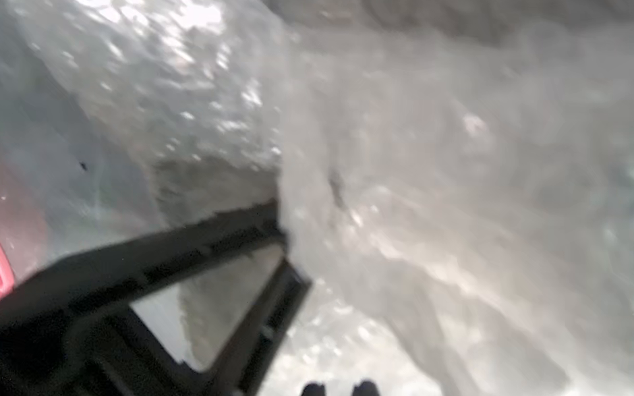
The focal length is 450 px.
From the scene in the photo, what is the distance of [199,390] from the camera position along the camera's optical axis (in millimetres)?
124

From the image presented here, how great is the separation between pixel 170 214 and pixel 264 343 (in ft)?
0.242

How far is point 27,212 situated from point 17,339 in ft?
0.540

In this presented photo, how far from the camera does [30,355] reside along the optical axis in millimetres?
101

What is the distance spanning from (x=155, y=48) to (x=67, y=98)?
2.26 inches

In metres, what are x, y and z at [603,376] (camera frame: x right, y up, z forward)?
(0.073, -0.042, 0.122)

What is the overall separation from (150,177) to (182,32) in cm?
6.1

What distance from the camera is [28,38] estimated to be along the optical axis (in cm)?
17.0

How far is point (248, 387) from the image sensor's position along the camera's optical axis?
0.125 meters

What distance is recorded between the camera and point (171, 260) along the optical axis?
0.121m

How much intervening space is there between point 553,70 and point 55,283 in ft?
0.389

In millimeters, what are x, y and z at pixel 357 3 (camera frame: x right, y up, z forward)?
(10, 44, 105)

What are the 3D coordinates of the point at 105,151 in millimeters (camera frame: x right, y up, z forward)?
(-86, 18, 181)

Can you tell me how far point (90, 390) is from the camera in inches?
4.12

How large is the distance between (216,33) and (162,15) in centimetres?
2.1

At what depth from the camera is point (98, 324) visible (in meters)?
0.110

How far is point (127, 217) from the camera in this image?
0.638 ft

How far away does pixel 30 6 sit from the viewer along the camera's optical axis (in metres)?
0.161
